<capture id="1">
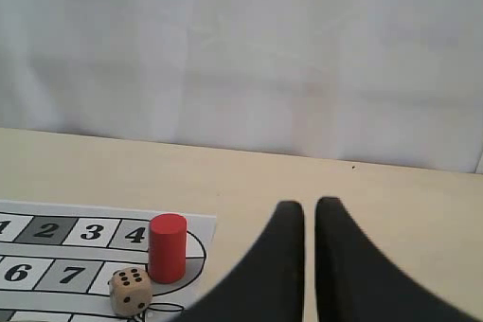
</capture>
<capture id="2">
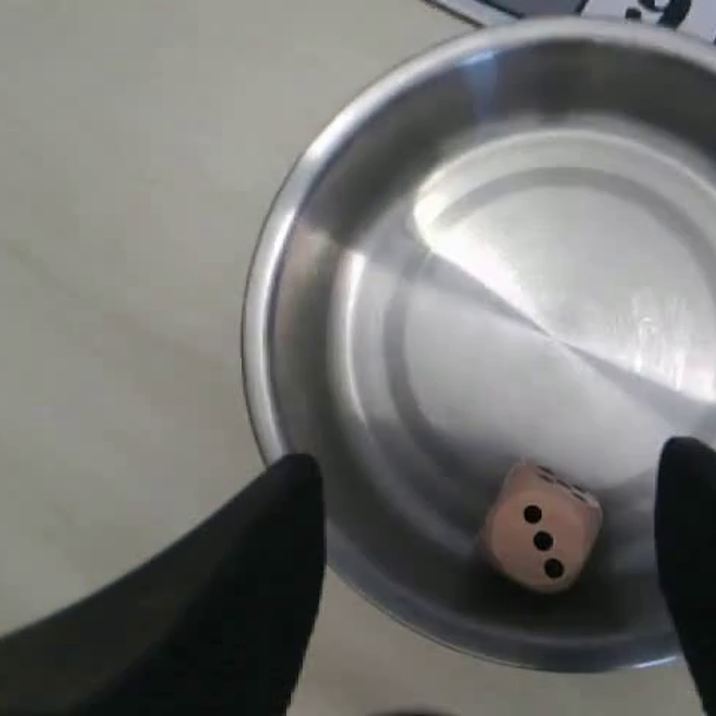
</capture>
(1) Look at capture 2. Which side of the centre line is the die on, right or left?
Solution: right
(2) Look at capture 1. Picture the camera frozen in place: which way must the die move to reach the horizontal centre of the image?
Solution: right
